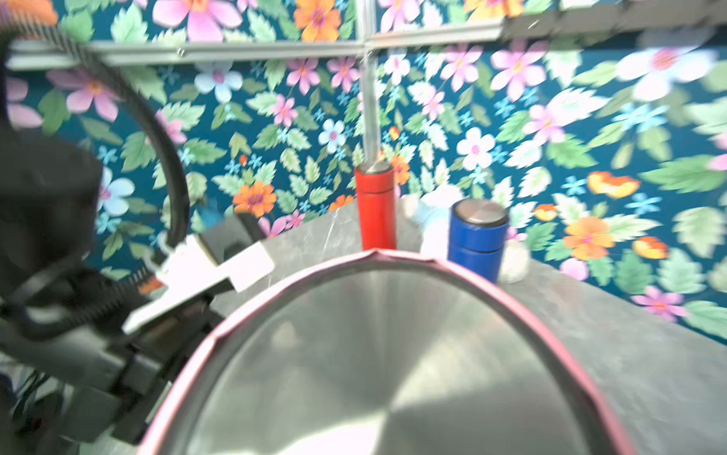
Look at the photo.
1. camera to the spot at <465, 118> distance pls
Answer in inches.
21.7 in
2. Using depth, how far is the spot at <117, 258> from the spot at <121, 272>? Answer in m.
0.031 m
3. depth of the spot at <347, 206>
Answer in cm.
79.1 cm
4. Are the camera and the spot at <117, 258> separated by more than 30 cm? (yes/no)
Yes
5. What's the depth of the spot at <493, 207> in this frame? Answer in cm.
27.7 cm
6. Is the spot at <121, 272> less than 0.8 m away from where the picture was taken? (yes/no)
Yes
